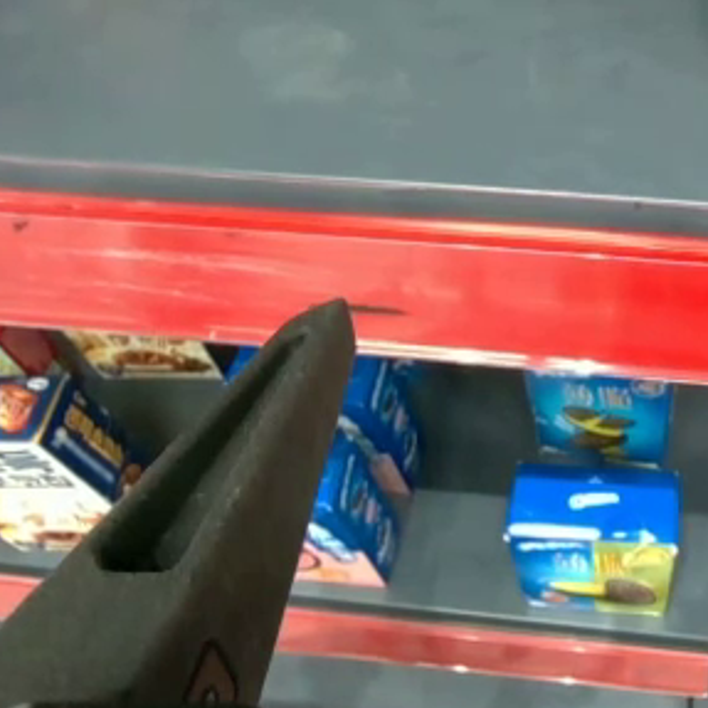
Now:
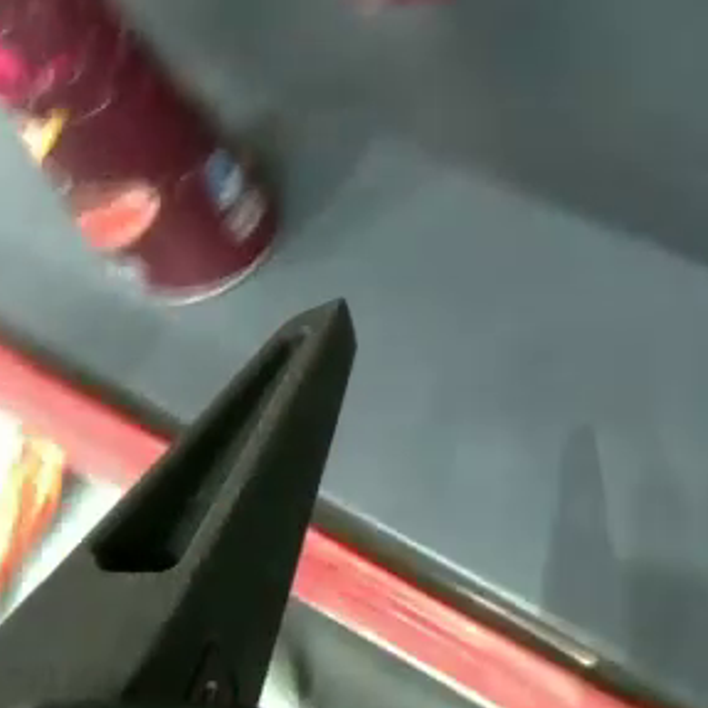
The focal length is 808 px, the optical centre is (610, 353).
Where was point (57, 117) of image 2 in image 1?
out of view
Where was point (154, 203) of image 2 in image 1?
out of view
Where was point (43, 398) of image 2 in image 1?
out of view
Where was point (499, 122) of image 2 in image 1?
out of view
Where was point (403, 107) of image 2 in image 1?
out of view
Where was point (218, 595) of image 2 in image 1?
on the gripper
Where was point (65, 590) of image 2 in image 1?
on the gripper
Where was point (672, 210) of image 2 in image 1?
out of view
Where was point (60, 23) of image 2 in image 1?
out of view
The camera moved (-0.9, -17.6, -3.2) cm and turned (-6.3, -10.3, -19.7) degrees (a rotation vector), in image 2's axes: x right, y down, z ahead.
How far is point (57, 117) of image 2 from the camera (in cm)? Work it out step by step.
Match in image 1: out of view, so can't triangulate
Depth ≈ 21.8 cm
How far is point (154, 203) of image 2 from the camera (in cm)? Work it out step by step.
Match in image 1: out of view, so can't triangulate
Depth ≈ 25.8 cm
